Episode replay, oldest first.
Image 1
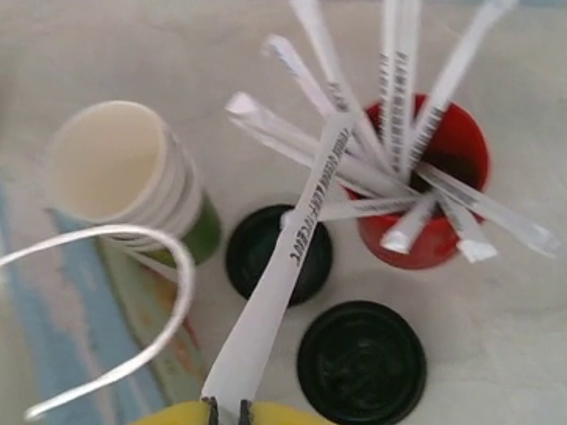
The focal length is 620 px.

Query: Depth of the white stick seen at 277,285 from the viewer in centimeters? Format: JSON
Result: {"result_cm": 12.8}
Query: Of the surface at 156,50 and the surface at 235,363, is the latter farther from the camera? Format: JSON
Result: {"result": false}
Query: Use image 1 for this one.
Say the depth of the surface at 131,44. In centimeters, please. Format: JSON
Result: {"result_cm": 64.5}
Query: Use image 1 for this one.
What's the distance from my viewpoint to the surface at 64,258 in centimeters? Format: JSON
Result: {"result_cm": 33.7}
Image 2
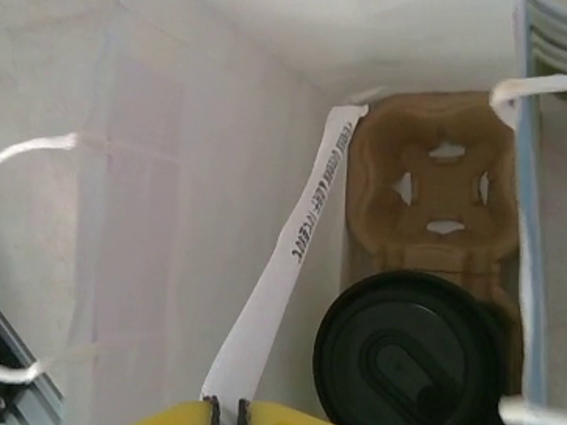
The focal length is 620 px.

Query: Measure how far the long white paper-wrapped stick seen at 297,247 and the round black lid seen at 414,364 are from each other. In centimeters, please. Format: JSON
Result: {"result_cm": 16.4}
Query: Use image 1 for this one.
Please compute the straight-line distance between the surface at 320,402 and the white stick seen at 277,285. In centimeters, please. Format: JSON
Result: {"result_cm": 34.4}
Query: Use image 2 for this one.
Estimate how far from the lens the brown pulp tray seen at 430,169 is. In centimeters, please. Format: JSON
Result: {"result_cm": 40.9}
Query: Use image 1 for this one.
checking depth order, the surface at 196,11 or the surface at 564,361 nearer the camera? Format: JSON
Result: {"result": "surface at 564,361"}
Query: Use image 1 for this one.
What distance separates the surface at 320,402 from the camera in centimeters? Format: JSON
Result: {"result_cm": 44.9}
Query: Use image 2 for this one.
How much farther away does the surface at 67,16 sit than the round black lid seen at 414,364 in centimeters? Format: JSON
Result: {"result_cm": 26.8}
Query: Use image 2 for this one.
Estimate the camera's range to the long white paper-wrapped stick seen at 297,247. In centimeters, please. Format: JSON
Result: {"result_cm": 14.1}
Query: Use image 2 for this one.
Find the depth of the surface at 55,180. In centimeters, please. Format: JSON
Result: {"result_cm": 53.4}
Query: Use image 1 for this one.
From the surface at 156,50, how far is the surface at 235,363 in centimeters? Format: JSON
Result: {"result_cm": 57.8}
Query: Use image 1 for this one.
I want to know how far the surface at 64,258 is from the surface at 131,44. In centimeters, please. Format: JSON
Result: {"result_cm": 37.4}
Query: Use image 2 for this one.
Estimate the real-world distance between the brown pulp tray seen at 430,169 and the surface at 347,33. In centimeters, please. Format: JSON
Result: {"result_cm": 16.8}
